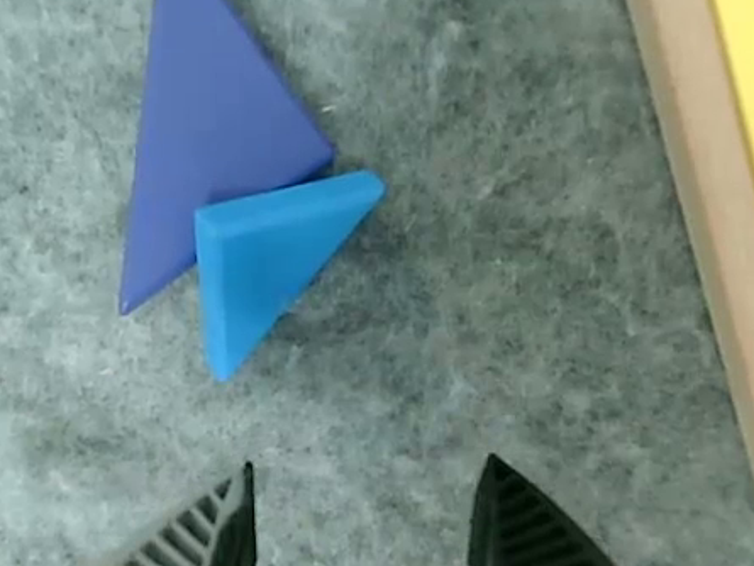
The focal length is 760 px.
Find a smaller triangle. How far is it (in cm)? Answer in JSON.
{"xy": [260, 256], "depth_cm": 13.4}
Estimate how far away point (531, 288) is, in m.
0.151
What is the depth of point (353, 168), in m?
0.147
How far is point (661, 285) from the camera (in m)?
0.151
